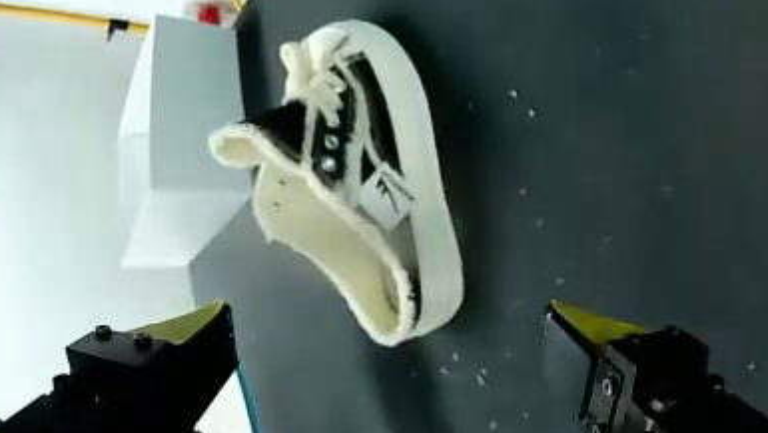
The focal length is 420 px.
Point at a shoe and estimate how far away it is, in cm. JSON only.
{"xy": [352, 172], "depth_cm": 26.5}
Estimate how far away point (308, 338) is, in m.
0.423
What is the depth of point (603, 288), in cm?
20.9
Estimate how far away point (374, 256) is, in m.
0.297
